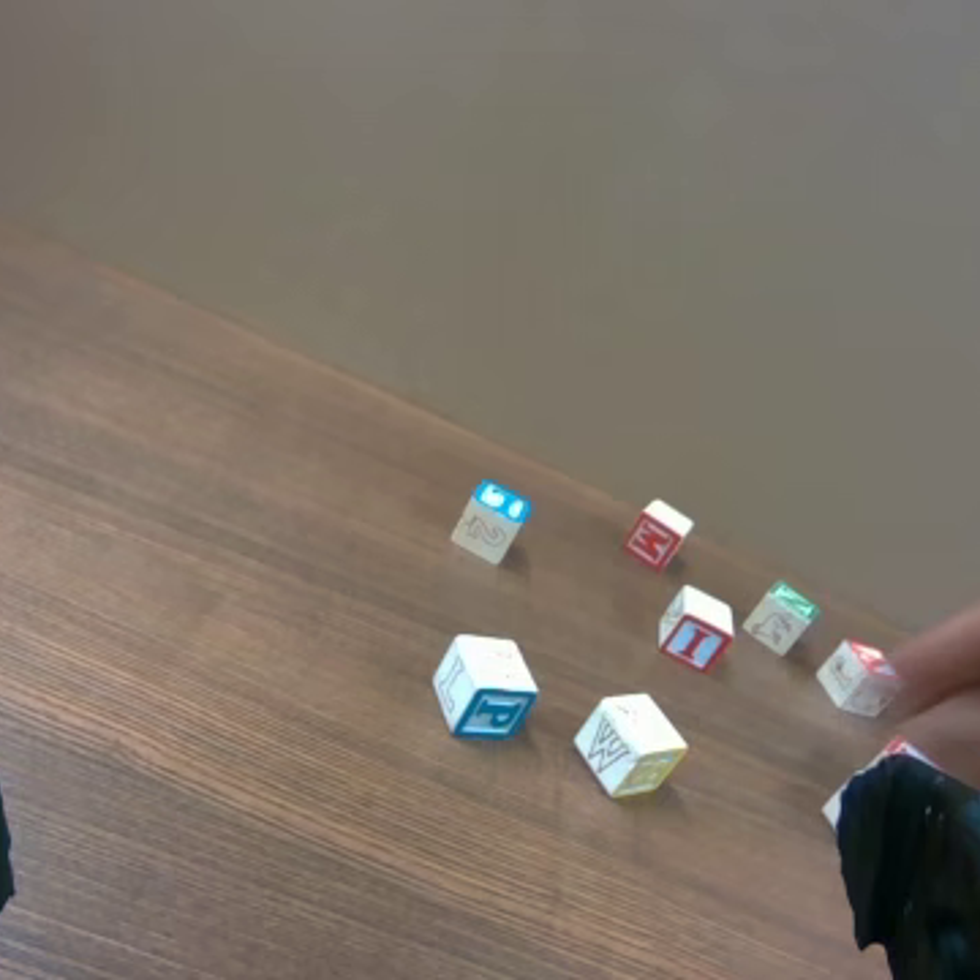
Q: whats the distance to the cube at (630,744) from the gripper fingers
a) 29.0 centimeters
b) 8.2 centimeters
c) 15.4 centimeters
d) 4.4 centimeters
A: a) 29.0 centimeters
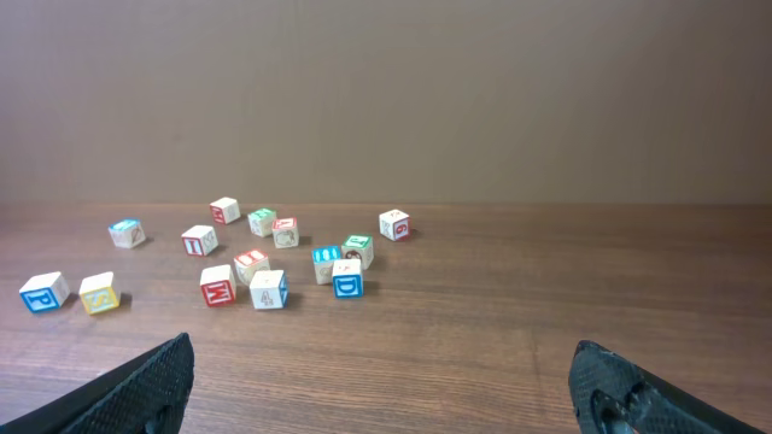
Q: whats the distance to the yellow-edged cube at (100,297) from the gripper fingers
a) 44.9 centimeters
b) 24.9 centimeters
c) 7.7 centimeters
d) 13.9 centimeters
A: a) 44.9 centimeters
